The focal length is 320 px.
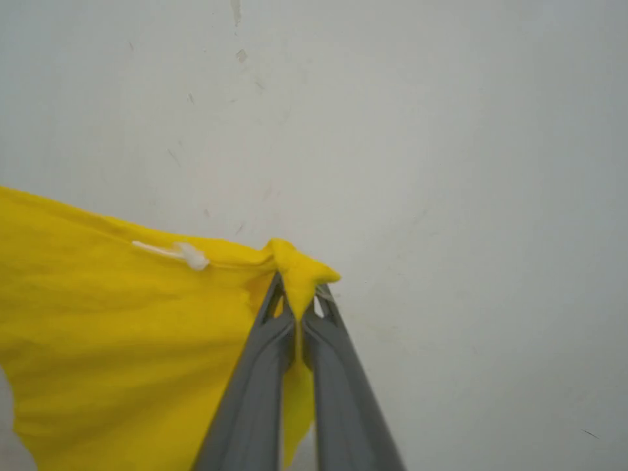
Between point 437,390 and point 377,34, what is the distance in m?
0.547

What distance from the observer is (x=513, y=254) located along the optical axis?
1.497 ft

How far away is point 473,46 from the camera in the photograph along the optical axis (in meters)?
0.400

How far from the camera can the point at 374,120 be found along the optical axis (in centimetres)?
44.2

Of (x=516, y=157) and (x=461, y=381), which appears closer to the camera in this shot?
(x=516, y=157)

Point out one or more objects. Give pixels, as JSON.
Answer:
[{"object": "garment", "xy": [79, 314]}, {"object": "small white tag", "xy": [171, 252]}]

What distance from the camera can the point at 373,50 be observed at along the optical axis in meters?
0.421

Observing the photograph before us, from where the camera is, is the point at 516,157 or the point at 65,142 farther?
the point at 65,142

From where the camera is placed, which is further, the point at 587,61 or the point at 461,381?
the point at 461,381

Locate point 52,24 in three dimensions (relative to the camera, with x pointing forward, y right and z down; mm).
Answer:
(488, -427, -345)

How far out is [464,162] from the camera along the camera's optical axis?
43.6 cm

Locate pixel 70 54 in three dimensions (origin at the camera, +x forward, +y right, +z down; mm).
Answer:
(495, -397, -296)

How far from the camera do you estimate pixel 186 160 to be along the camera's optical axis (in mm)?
507

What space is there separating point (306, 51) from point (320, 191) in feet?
0.633

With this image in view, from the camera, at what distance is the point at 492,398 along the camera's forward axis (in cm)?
52.5

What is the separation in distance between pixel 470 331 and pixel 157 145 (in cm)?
57.2

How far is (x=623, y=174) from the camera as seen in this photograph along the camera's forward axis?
15.94 inches

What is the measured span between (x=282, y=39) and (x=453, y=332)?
0.497 meters
